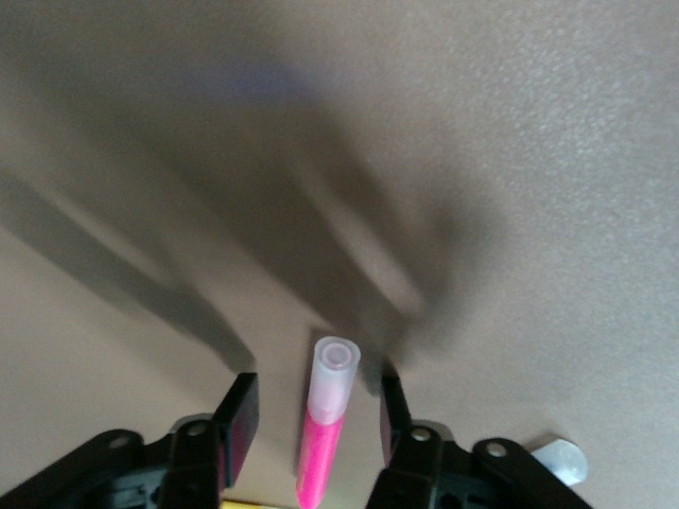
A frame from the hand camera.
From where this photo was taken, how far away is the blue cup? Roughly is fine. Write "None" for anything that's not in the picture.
None

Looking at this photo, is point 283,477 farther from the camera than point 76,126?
yes

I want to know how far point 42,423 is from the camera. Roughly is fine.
22 cm

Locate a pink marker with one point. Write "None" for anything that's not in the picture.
324,421

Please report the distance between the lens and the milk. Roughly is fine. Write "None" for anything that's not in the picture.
None

